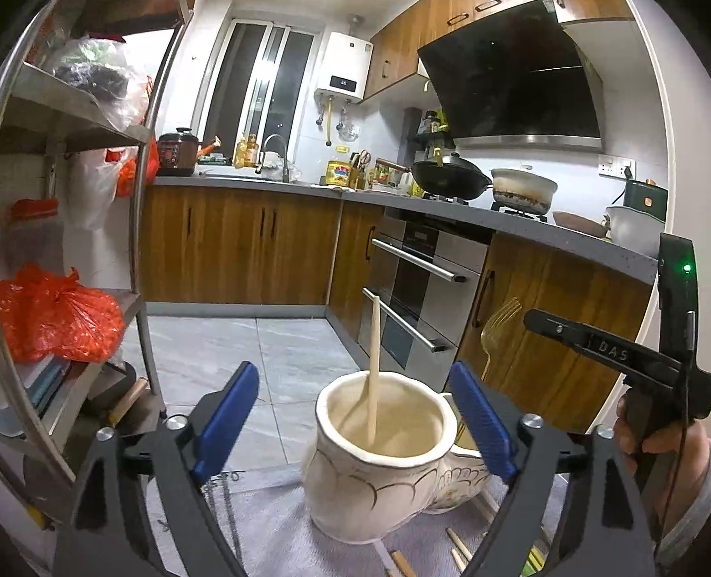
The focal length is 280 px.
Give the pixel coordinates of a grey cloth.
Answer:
(283, 531)

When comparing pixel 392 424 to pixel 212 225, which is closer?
pixel 392 424

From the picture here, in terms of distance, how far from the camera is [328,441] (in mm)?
129

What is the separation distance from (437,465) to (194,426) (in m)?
0.14

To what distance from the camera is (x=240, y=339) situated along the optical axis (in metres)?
1.36

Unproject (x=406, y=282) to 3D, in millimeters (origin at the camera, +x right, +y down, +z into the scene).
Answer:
(179, -21, 970)

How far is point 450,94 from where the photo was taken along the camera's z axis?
1156 mm

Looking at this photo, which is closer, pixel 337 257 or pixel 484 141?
pixel 484 141

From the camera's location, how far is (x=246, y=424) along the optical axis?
0.84 m

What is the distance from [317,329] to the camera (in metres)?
1.62

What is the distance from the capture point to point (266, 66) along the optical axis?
1614 mm

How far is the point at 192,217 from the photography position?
1.26 meters

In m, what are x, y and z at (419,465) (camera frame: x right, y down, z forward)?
(0.032, 0.089, 0.118)

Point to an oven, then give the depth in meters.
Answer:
(415, 294), 0.924 meters

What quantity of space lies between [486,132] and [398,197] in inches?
27.72

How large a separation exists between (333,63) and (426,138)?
2.958ft

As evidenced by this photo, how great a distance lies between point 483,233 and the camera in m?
0.66

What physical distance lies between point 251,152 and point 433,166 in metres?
1.36

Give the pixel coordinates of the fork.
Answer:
(495, 331)

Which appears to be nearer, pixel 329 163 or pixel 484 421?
pixel 484 421
